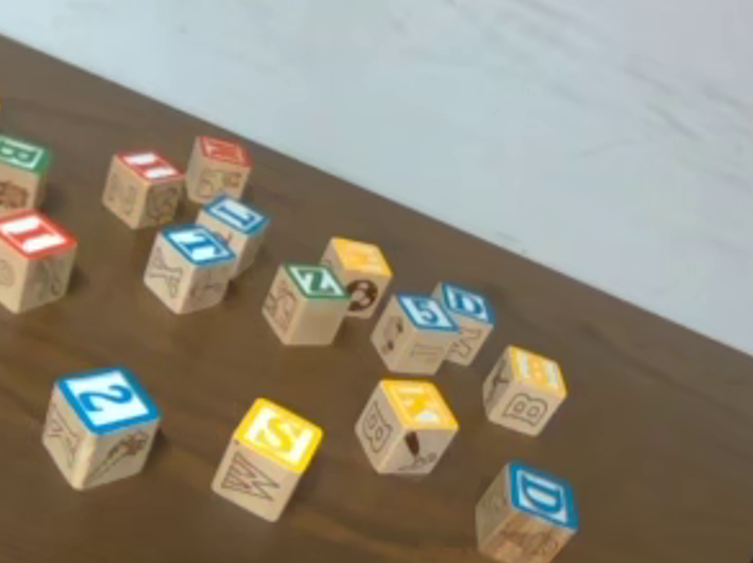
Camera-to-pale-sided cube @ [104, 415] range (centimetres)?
29.6
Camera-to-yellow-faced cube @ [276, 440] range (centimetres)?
31.9
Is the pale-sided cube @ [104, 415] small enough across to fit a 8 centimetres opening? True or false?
true
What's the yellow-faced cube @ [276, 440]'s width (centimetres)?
2.8
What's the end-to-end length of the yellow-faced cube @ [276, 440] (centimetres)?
4.1
